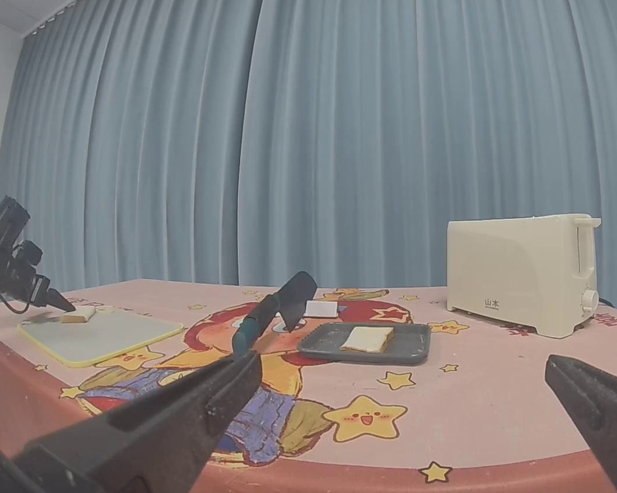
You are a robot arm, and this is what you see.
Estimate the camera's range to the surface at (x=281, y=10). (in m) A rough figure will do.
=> 1.32 meters
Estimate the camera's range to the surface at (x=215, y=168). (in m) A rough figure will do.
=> 1.44 meters
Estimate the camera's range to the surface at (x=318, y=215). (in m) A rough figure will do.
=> 1.31 meters
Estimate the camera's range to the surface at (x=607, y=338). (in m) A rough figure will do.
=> 0.25 meters
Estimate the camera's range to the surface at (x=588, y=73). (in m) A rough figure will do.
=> 0.83 meters
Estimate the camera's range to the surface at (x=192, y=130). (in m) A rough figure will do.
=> 1.50 meters
